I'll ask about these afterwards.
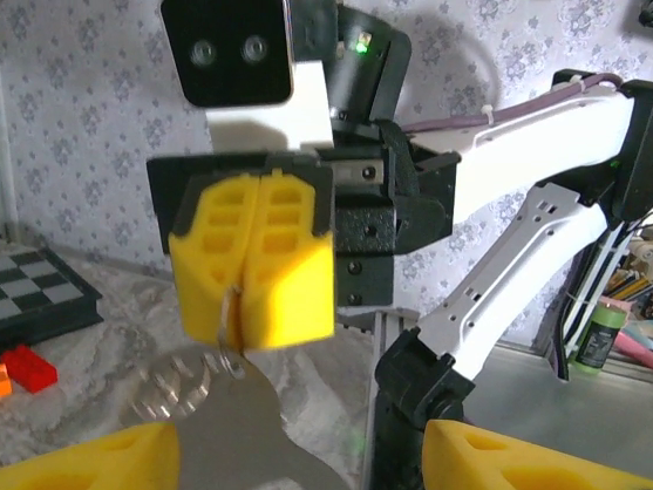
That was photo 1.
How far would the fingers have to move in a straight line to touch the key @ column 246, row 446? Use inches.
Around 17.1 in, I'd say.
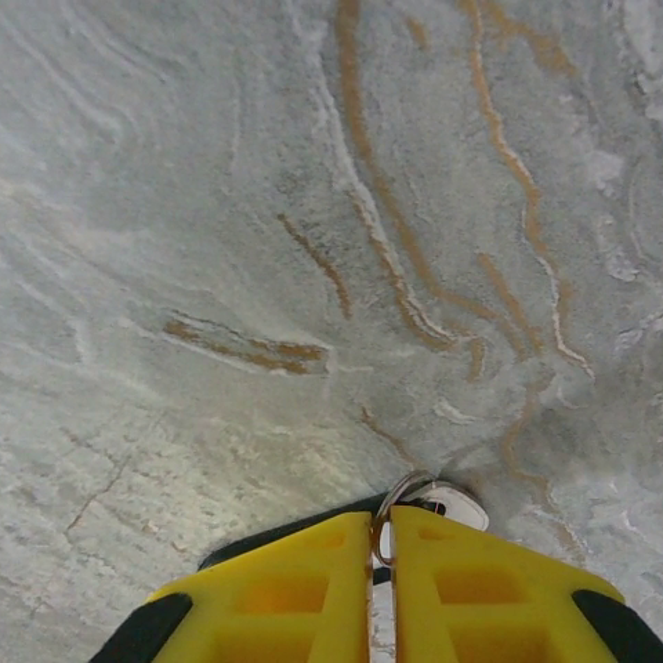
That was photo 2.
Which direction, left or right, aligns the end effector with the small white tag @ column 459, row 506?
For the small white tag @ column 459, row 506, it's right.
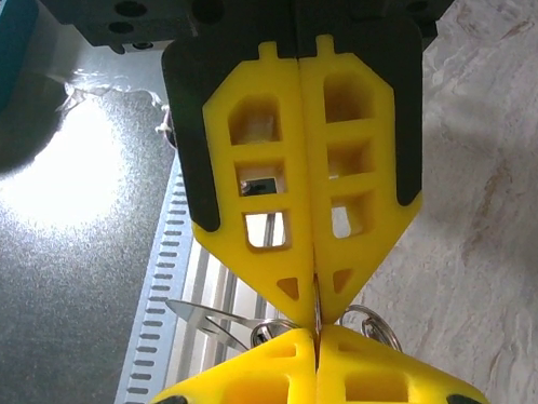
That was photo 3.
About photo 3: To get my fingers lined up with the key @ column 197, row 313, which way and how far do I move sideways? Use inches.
For the key @ column 197, row 313: 4.0 in to the left.
